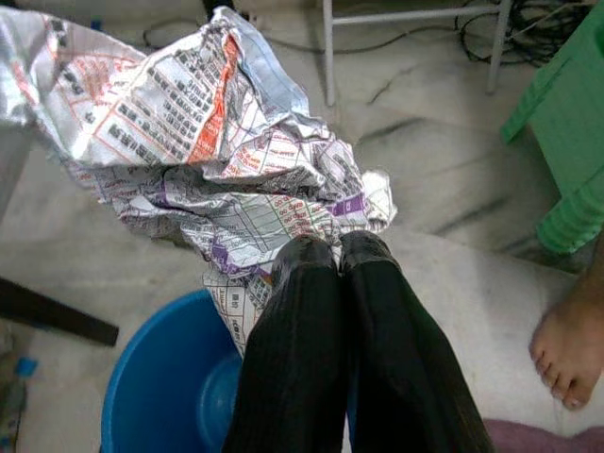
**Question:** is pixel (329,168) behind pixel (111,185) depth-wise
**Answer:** yes

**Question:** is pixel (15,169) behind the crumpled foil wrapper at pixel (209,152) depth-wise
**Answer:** yes

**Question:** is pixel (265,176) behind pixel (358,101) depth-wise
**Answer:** no

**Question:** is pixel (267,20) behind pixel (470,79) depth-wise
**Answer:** yes

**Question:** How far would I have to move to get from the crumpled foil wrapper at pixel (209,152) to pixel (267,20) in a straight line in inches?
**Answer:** 45.6 inches

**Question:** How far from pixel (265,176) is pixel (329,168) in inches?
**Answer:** 0.9 inches

